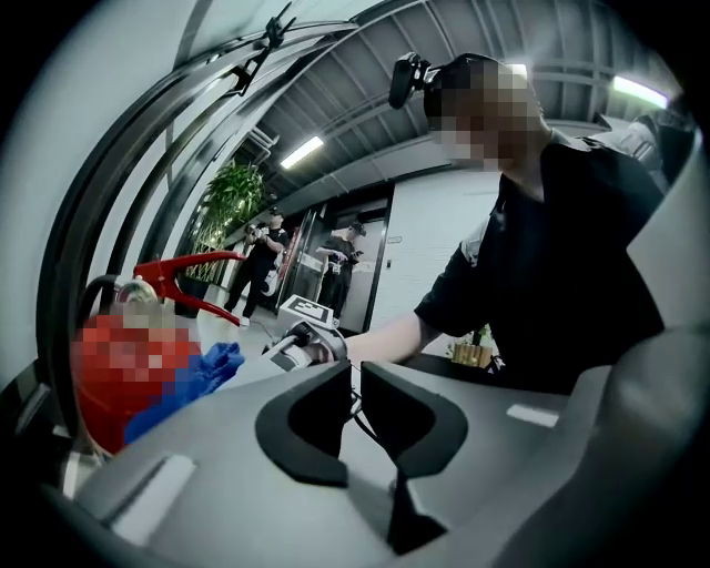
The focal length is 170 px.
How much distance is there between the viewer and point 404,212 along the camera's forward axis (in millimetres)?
2846

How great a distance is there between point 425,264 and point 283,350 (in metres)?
2.536

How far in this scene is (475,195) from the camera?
6.977ft

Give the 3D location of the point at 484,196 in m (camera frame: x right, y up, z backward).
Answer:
(2.012, 1.315, -2.036)

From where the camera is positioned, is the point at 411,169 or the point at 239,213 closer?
the point at 239,213

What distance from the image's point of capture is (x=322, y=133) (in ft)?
7.786

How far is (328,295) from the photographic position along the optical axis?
6.253 ft

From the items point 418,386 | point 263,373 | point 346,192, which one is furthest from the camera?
point 346,192

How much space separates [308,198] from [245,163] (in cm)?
171.5

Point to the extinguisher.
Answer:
(111, 373)

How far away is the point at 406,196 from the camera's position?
2894 millimetres

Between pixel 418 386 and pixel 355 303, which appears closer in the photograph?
pixel 418 386

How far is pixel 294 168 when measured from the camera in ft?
10.697

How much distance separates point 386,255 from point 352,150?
2124 mm

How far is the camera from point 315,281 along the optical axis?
3703 mm

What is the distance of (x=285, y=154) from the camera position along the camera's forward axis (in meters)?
2.904

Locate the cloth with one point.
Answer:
(188, 382)

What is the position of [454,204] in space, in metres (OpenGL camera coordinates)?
(1.611, 1.241, -2.313)

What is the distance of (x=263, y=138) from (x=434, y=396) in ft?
12.066
